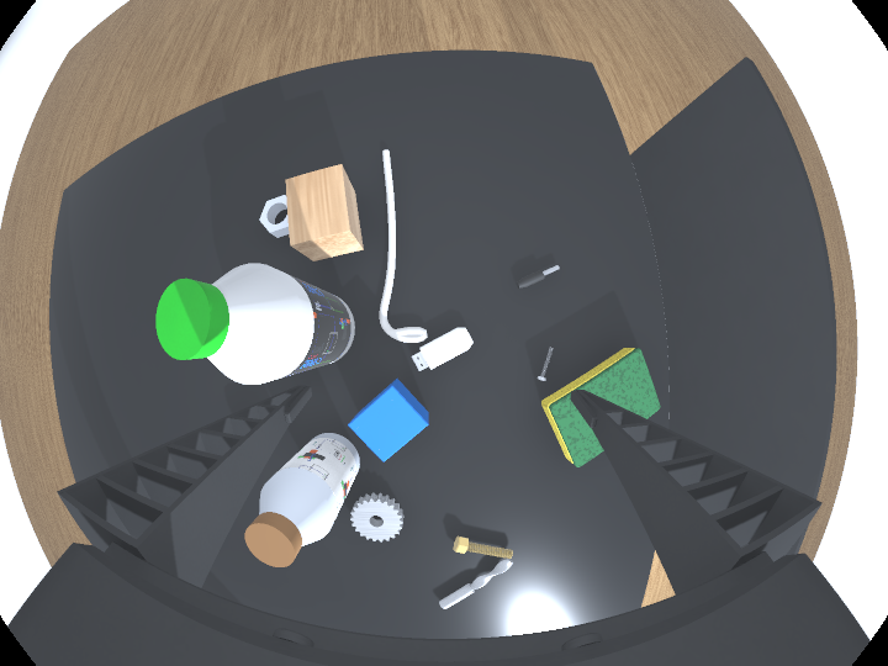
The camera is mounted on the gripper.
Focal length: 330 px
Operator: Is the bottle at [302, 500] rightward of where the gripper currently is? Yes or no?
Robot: No
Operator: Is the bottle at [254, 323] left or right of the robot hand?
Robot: Left
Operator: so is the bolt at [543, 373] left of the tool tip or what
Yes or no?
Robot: No
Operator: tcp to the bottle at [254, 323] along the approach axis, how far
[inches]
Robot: Roughly 0.5 inches
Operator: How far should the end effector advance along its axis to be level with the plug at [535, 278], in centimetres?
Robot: Roughly 16.6 centimetres
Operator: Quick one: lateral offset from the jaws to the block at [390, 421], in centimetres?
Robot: Left 3.8 centimetres
